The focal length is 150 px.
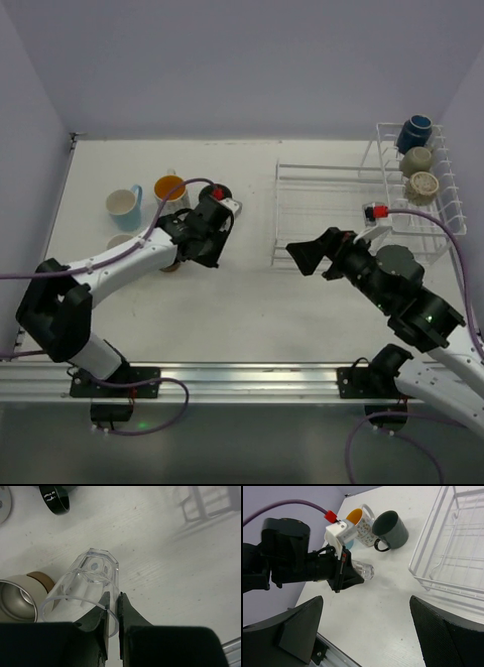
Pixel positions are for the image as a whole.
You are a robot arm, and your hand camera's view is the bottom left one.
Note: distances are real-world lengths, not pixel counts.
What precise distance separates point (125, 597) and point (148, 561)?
0.136m

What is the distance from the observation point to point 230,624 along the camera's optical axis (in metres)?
0.286

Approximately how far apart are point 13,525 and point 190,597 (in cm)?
32.2

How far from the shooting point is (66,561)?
24.4cm

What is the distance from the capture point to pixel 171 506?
23.1 centimetres

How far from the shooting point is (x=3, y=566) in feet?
0.792

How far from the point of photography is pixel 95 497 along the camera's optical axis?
0.732 ft

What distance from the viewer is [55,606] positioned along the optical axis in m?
0.261

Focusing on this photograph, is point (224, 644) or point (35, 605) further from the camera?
point (224, 644)

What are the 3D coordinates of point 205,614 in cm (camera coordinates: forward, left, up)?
(27.9, -15.9, -7.1)

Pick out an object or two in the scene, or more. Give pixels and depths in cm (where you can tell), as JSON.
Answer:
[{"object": "beige-brown cup", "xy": [19, 599], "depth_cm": 24.1}, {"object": "clear glass cup", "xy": [92, 578]}, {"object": "table", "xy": [180, 580], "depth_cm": 26.1}]

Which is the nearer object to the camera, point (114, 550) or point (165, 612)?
point (114, 550)

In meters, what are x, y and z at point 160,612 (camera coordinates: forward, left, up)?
(0.273, -0.070, -0.064)

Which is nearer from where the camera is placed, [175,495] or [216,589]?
[175,495]

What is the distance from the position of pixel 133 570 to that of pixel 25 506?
0.195m

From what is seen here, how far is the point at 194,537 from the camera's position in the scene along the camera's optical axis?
0.244 m

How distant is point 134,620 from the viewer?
3.14 inches

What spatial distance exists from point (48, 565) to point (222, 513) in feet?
0.983
